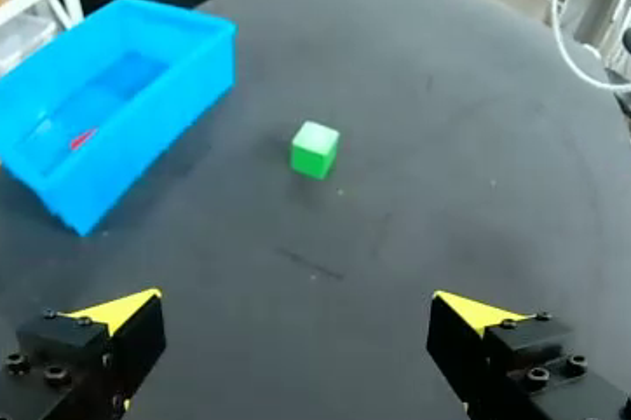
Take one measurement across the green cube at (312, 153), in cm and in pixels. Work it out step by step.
Real span: about 4.2 cm
Edge pixels: (304, 174), (323, 126)
Span in pixels = sqrt((323 - 304)^2 + (174 - 126)^2) = 52 px
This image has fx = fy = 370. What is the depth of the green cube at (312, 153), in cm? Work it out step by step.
Depth = focal length * real span / span in pixels = 370 * 4.2 / 52 = 29.9 cm
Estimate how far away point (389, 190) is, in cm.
29.9
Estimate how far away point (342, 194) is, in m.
0.294
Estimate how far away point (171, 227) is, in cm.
26.0
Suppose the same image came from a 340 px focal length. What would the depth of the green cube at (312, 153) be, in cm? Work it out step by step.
Depth = focal length * real span / span in pixels = 340 * 4.2 / 52 = 27.5 cm
